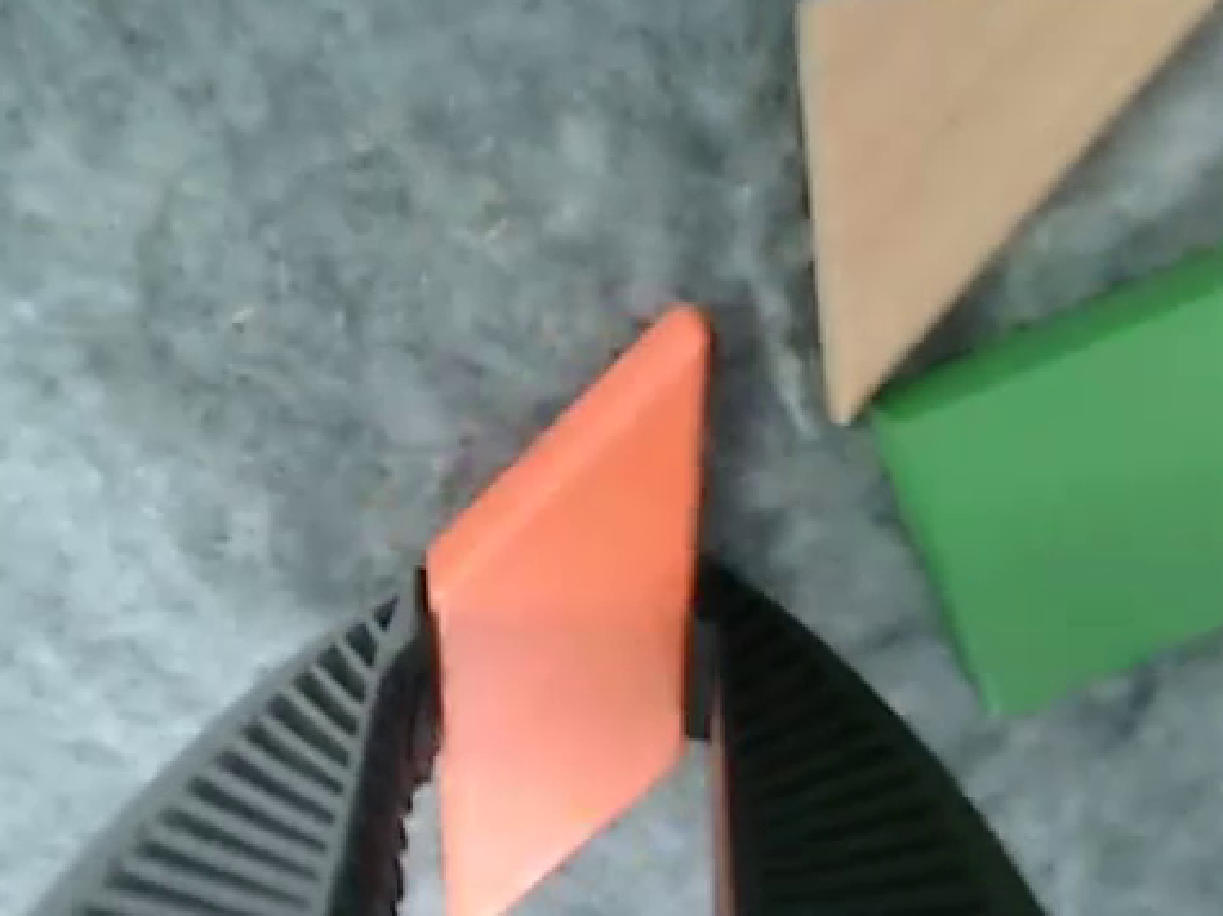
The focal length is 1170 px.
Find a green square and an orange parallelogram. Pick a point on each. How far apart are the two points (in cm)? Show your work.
Green square: pixel (1113, 468), depth ≈ 10.4 cm
Orange parallelogram: pixel (571, 597), depth ≈ 10.7 cm
Difference in the image plane ≈ 4.9 cm
Depth difference = 10.7 − 10.4 = 0.3 cm
Straight-line distance = √(difference in the image plane² + depth difference²) = √(4.9² + 0.3²) = 4.9 cm
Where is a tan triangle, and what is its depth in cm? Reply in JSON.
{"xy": [958, 94], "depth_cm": 9.0}
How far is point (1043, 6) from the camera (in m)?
0.087
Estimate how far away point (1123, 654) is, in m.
0.113
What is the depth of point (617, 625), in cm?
11.0
